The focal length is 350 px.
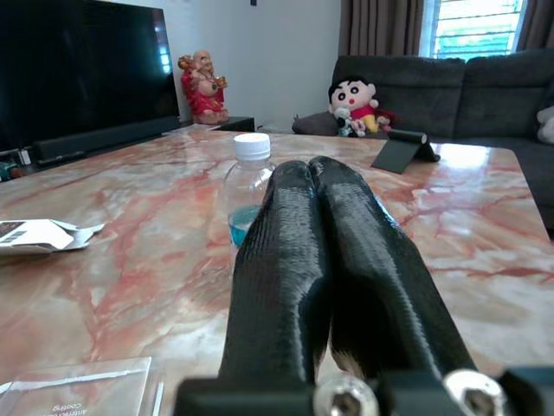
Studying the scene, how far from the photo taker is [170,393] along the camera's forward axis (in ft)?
0.725

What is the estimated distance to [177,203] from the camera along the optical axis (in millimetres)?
519

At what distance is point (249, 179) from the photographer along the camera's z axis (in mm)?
277

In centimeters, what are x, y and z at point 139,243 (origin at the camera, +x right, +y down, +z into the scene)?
(-15.9, 4.6, 41.0)

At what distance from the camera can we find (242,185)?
0.915 feet

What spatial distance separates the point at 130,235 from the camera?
0.428m

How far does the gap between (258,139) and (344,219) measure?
210 millimetres

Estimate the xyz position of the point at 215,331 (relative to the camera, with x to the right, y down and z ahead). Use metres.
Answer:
(-0.046, 0.098, 0.270)

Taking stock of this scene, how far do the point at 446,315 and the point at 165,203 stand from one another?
19.47 inches

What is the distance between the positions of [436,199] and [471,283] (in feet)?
0.644

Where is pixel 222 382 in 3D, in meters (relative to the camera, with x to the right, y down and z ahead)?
(-0.008, 0.026, 0.051)

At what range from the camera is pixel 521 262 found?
1.100ft

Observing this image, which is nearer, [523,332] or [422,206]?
[523,332]

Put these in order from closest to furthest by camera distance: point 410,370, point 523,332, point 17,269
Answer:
point 410,370, point 523,332, point 17,269

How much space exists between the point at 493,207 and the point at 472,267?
0.163m

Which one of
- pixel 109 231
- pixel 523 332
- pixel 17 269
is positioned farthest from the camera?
pixel 109 231

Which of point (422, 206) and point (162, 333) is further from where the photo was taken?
point (422, 206)

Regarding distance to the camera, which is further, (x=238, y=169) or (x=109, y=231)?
(x=109, y=231)

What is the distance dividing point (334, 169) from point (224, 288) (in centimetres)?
25.9

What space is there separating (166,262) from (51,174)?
500mm

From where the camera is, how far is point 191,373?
23.5 centimetres

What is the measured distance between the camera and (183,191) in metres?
0.562

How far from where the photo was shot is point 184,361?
0.244 metres
